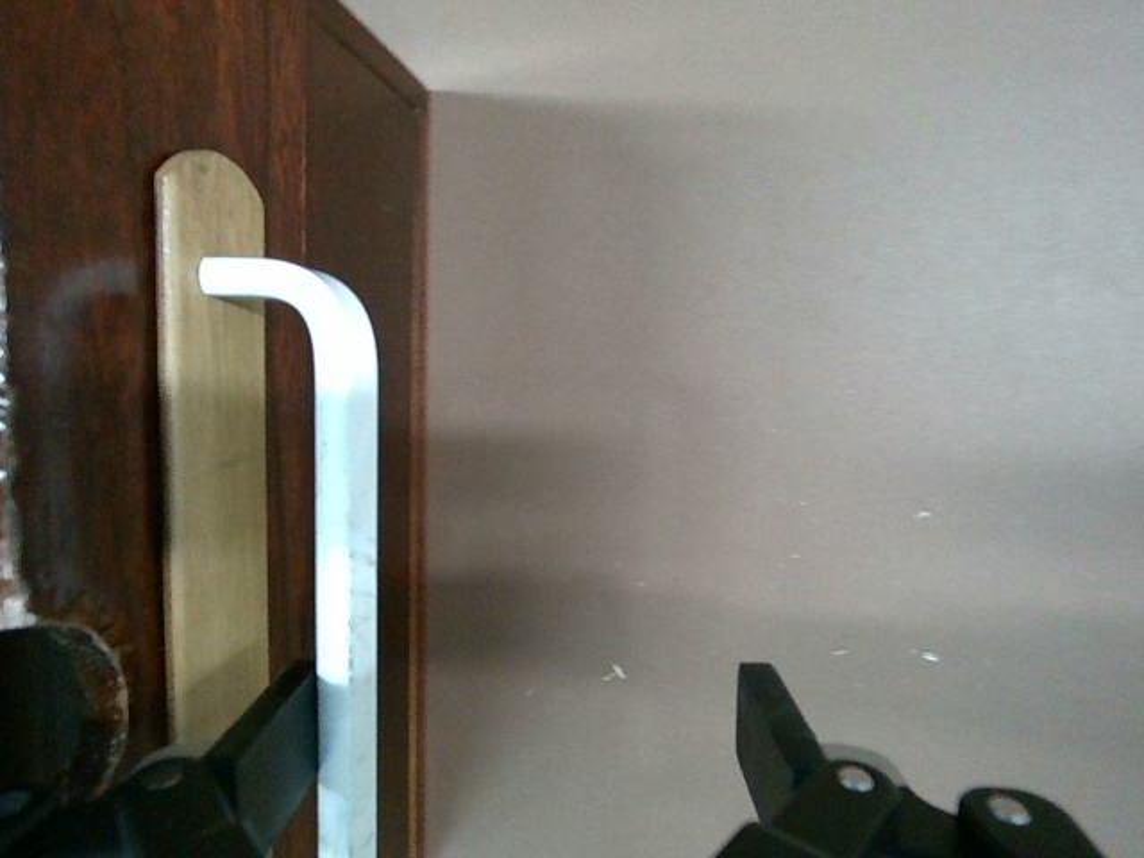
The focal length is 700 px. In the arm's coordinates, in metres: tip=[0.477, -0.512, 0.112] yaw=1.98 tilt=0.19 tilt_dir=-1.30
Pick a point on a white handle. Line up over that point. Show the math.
White handle: at (331, 311)
Where the gripper would land: (608, 570)
Offset right in the picture ≈ -0.028 m
Offset up in the picture ≈ 0.088 m
Picture right, in the arm's axes = (cos(yaw), sin(yaw)) = (cos(1.98), sin(1.98)) = (-0.398, 0.917)
Picture up, in the arm's axes = (-sin(yaw), cos(yaw)) = (-0.917, -0.398)
Move = offset right × picture right + offset up × picture up = -0.028 × (-0.398, 0.917) + 0.088 × (-0.917, -0.398) = (-0.070, -0.061) m
Goal = tip + move = (0.477, -0.512) + (-0.070, -0.061) = (0.407, -0.573) m
Distance to move = √((-0.070)² + (-0.061)²) = 0.093 m
Already lined up (within 0.02 m)? 0.093 ≥ 0.02, so no
